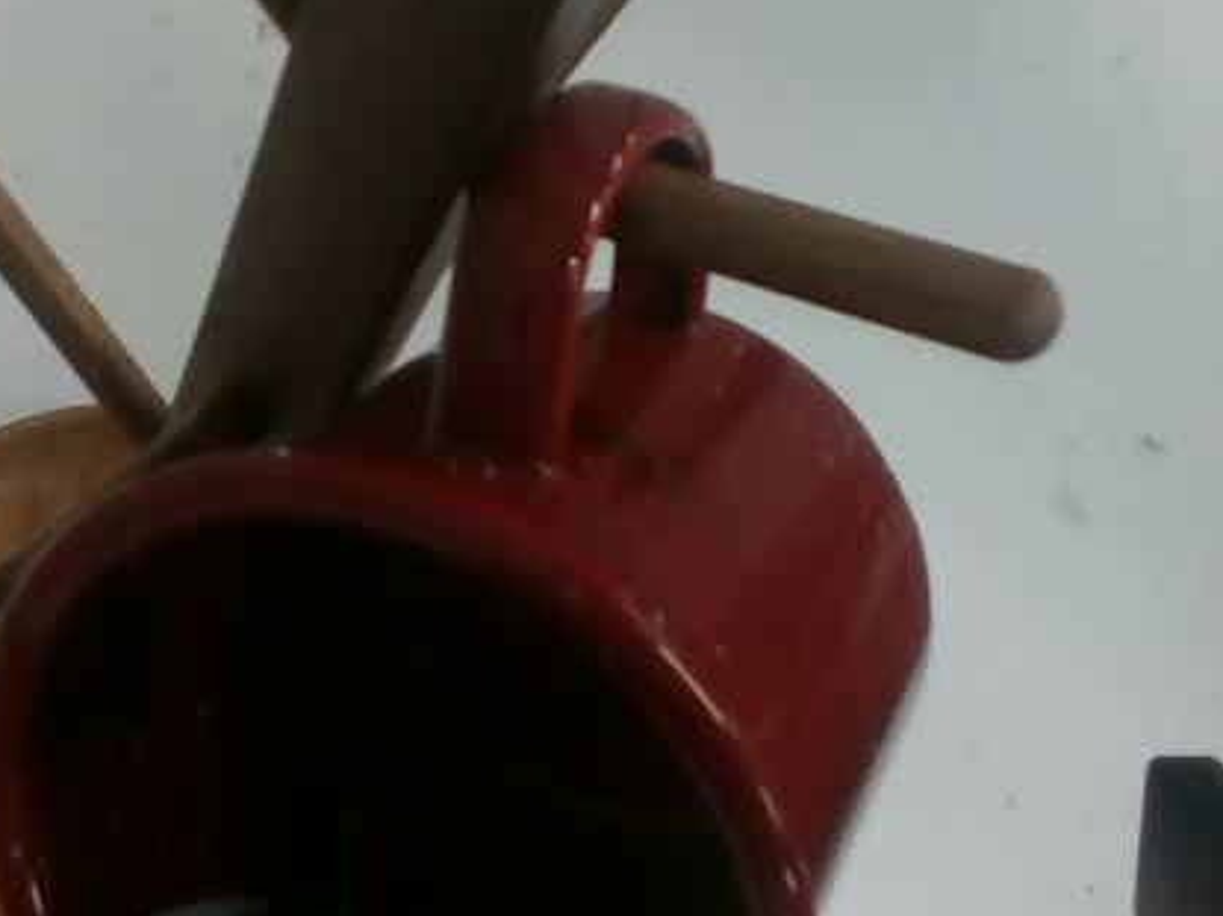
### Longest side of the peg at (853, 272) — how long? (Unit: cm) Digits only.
4.5

